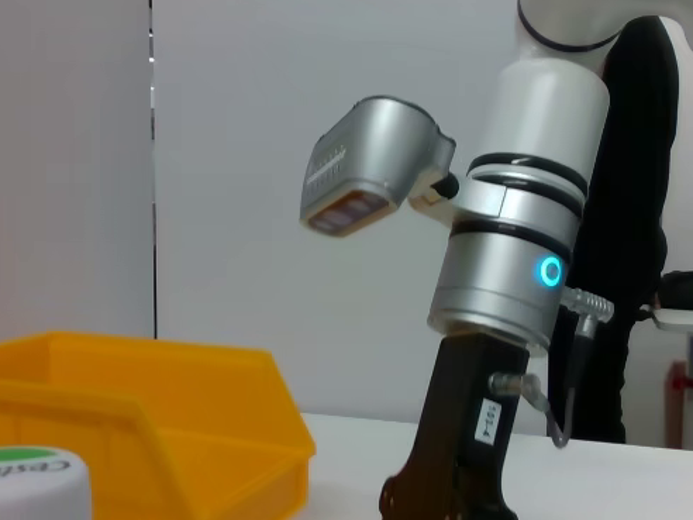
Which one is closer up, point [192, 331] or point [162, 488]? point [162, 488]
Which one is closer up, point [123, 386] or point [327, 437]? point [123, 386]
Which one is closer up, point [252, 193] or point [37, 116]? point [37, 116]
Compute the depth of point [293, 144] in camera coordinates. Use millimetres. 864
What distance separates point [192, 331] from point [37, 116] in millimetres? 298
